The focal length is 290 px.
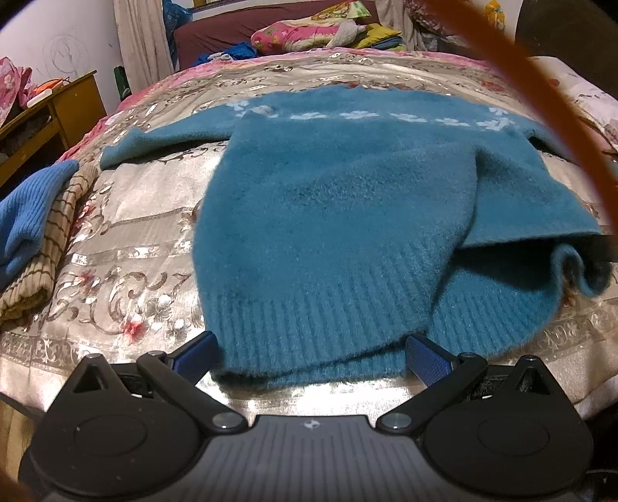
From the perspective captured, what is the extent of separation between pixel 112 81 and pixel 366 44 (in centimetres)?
198.5

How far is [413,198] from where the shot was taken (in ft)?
0.666

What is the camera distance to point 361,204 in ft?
0.715

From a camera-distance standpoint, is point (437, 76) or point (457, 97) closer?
point (457, 97)

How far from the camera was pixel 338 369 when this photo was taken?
15.3cm

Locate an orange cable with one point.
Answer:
(541,85)

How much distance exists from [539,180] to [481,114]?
0.778 feet

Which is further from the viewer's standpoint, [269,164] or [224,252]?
[269,164]

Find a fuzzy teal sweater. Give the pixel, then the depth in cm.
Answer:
(340,216), 21.6 cm

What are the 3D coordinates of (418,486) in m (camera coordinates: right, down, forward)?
(0.020, 0.040, 0.039)

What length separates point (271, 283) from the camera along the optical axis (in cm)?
18.4

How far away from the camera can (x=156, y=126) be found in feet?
1.567

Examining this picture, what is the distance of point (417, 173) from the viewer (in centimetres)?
20.7

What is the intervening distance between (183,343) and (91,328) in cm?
8.9

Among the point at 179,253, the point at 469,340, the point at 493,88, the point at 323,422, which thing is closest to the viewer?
the point at 323,422

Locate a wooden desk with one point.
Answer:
(54, 114)

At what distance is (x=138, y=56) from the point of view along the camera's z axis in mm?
1461

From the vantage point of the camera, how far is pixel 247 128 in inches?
12.22

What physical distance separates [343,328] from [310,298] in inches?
1.11

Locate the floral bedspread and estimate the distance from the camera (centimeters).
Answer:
(128,240), 24.2 centimeters

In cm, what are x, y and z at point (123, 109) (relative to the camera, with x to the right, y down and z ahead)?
(-63.7, -55.1, 72.4)
